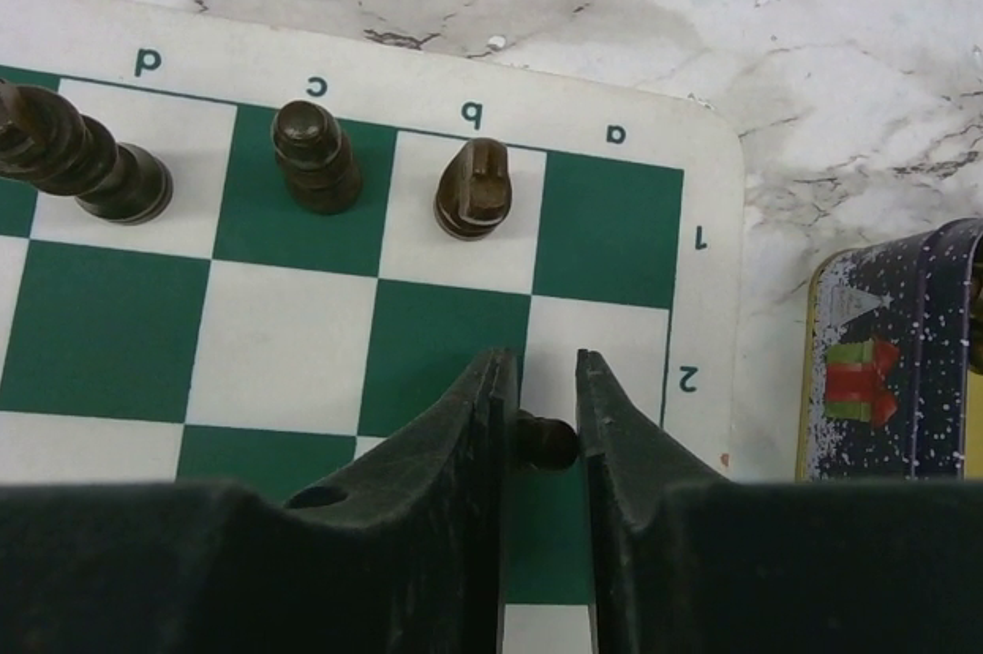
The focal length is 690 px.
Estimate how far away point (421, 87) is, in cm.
17.0
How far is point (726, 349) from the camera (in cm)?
18.1
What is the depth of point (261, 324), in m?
0.156
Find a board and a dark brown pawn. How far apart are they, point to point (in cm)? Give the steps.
Board: pixel (218, 342), depth ~ 15.4 cm
Dark brown pawn: pixel (312, 147), depth ~ 12.6 cm
Offset in the image plane ~ 5.0 cm
Depth offset = 15.4 - 12.6 = 2.8 cm
Total distance = sqrt(offset in the image plane**2 + depth offset**2) = sqrt(5.0**2 + 2.8**2) = 5.7 cm
